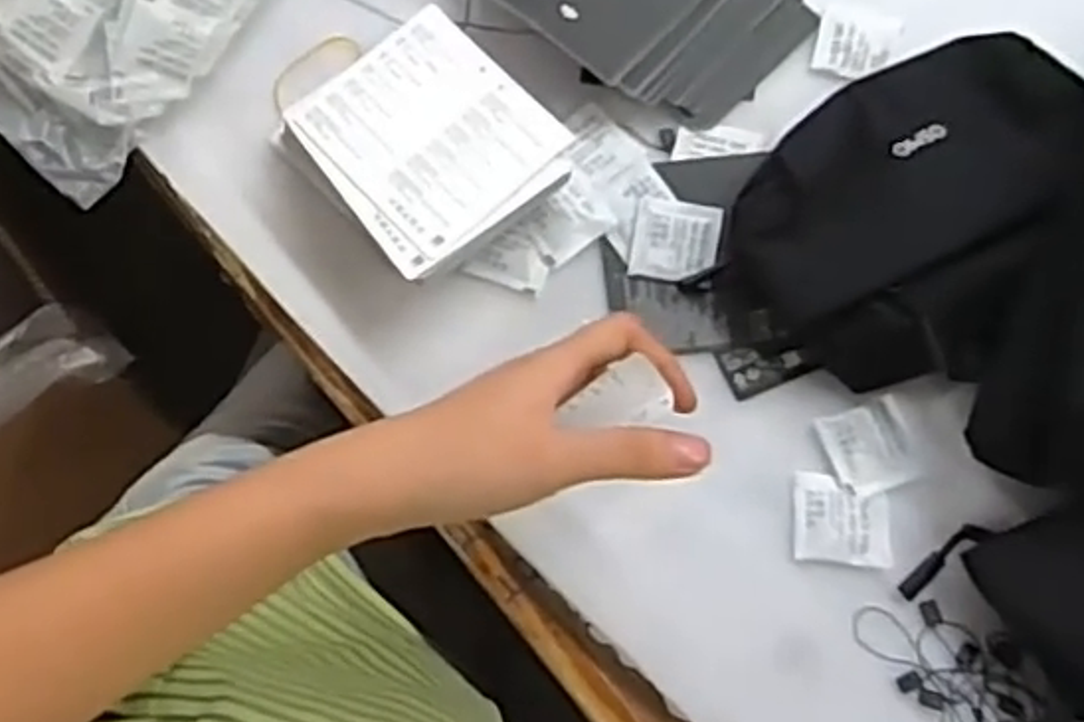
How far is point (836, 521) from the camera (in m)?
0.490
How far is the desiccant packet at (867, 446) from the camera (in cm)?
50.0
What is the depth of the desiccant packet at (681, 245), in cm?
53.2
